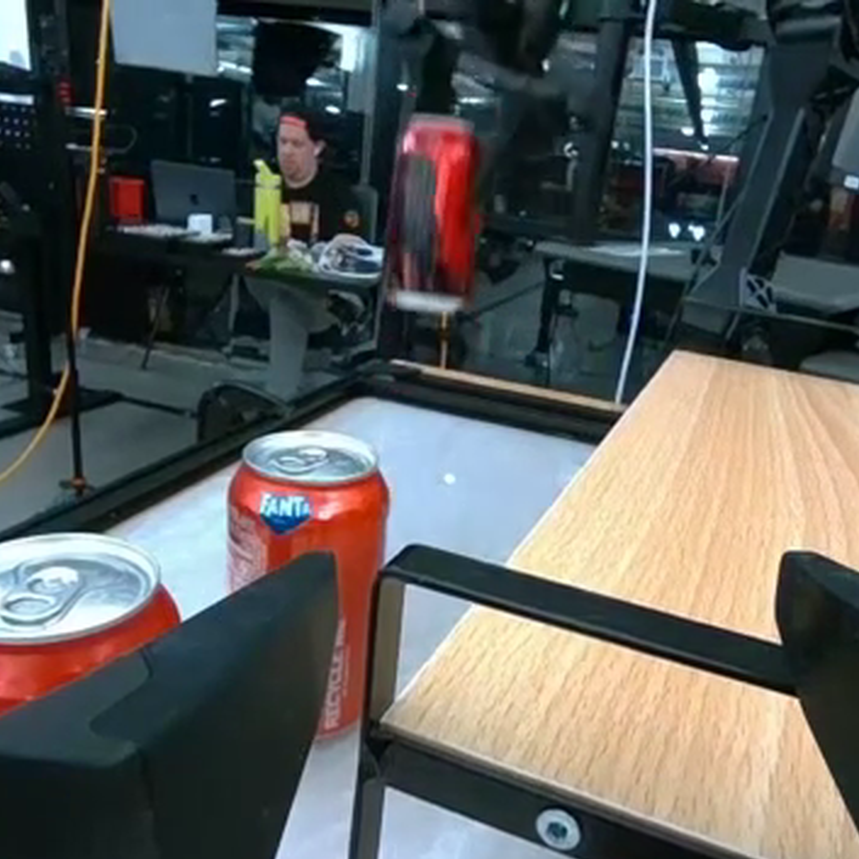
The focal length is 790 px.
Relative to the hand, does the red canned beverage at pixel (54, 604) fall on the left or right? left
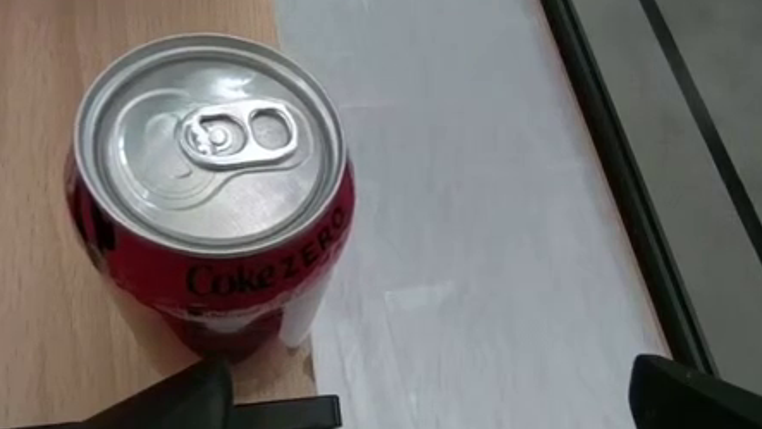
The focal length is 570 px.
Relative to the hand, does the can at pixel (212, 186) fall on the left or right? left
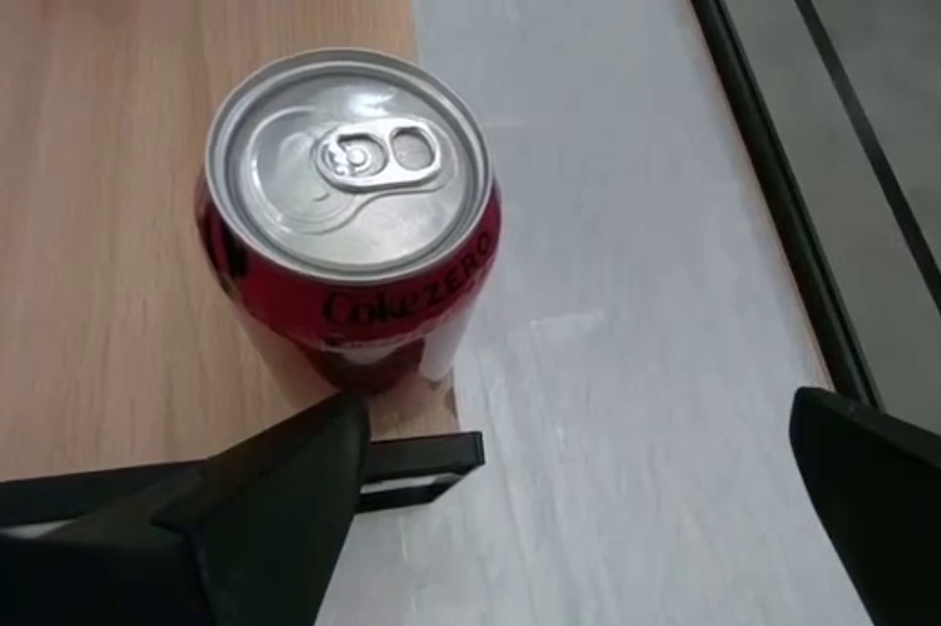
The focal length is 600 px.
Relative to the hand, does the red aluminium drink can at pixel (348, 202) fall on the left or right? left
